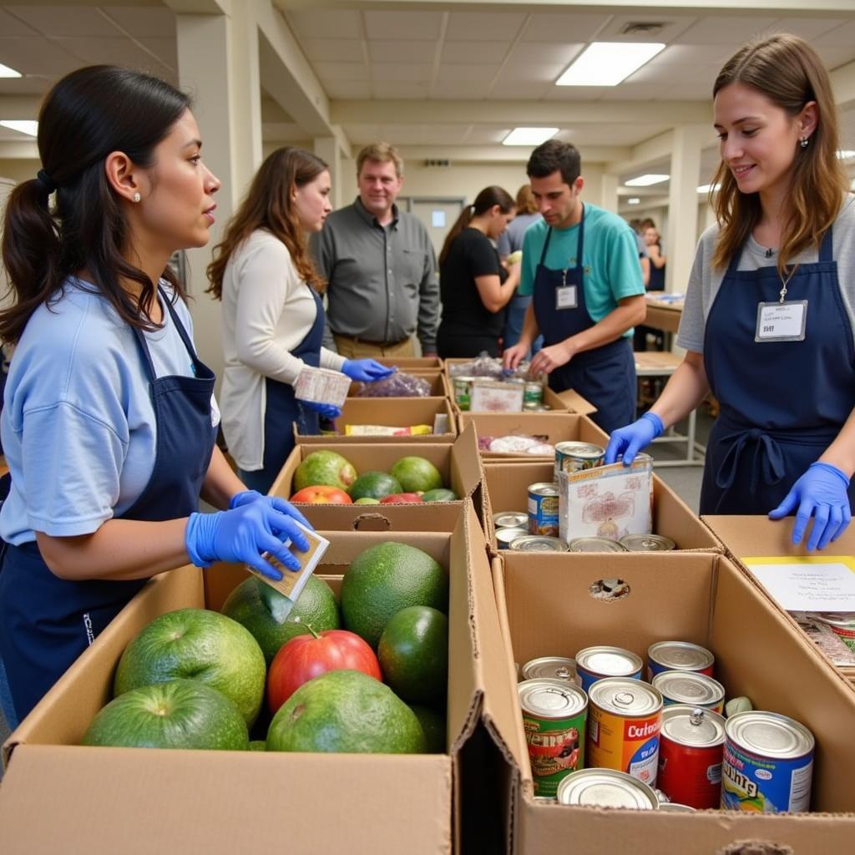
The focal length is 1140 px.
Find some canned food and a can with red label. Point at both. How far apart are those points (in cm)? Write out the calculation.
Canned food: pixel (553, 731), depth: about 119.0 cm
Can with red label: pixel (624, 726), depth: about 119.2 cm
Difference across the image: about 7.5 cm
Depth difference = 119.2 - 119.0 = 0.2 cm
Distance = sqrt(difference across the image^2 + depth difference^2) = sqrt(7.5^2 + 0.2^2) = 7.5 cm
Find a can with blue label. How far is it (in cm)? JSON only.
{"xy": [766, 763], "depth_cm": 112.0}
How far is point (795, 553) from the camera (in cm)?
159.1
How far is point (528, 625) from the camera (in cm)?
148.6
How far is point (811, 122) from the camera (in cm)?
177.6
